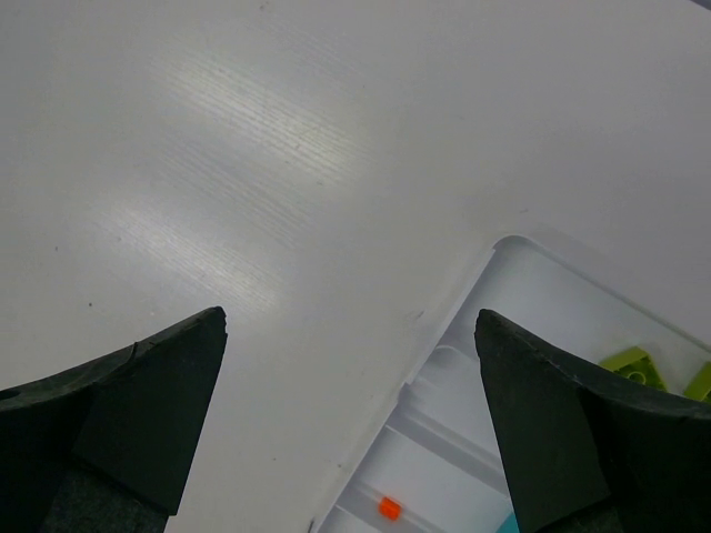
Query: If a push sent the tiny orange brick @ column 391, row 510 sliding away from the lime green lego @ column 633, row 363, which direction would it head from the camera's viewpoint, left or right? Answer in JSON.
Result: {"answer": "left"}
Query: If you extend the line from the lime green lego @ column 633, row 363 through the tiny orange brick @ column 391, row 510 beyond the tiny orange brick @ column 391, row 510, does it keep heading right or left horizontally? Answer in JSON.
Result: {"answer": "left"}
